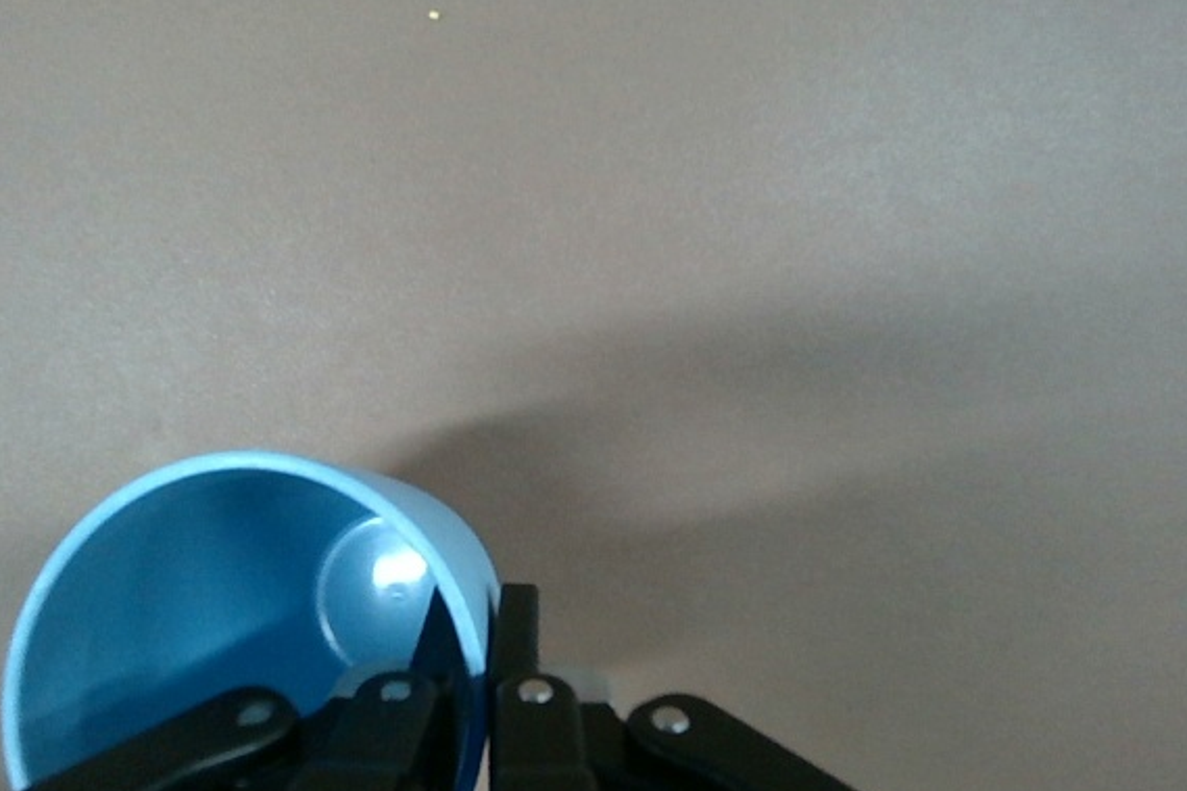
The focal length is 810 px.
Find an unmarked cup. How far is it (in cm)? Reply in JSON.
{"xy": [240, 568], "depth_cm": 17.7}
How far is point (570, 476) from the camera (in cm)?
23.2
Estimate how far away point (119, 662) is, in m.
0.147
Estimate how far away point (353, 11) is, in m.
0.228
